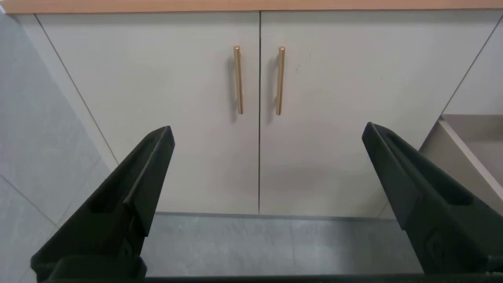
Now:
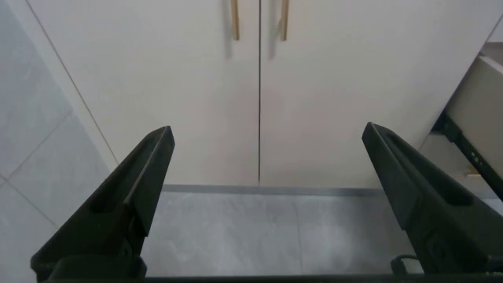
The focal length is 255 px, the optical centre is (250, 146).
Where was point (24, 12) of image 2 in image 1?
[67, 89]
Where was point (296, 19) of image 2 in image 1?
[289, 97]
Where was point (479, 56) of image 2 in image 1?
[440, 122]
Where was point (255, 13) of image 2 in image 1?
[255, 92]
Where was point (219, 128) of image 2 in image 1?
[225, 171]
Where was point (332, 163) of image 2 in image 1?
[322, 197]
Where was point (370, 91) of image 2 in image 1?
[352, 146]
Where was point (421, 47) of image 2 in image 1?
[392, 116]
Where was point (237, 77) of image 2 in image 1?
[241, 135]
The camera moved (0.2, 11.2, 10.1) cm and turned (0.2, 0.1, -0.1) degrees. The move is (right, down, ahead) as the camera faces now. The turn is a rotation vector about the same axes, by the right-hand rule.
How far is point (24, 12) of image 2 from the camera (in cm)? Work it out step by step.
Match in image 1: (67, 89)
Lens distortion: small
Without the rotation = (67, 89) rotated by (-0.2, -0.1, 0.1) degrees = (67, 90)
Disparity in y = 90 - 12 = 78 px
Pixels from centre = 90 - 146 = -56 px
Depth = (focal length · move down - pixels from centre · move ahead) / disparity = (255 · 11.2 - (-56) · 10.1) / 78 = (2856 - (-565.6)) / 78 = 3421.6 / 78 = 43.9 cm
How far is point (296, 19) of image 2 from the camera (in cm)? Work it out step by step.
Match in image 1: (289, 97)
Lens distortion: small
Without the rotation = (289, 97) rotated by (-0.2, -0.1, 0.1) degrees = (289, 98)
Disparity in y = 98 - 19 = 79 px
Pixels from centre = 98 - 146 = -48 px
Depth = (focal length · move down - pixels from centre · move ahead) / disparity = (255 · 11.2 - (-48) · 10.1) / 79 = (2856 - (-484.8)) / 79 = 3340.8 / 79 = 42.3 cm
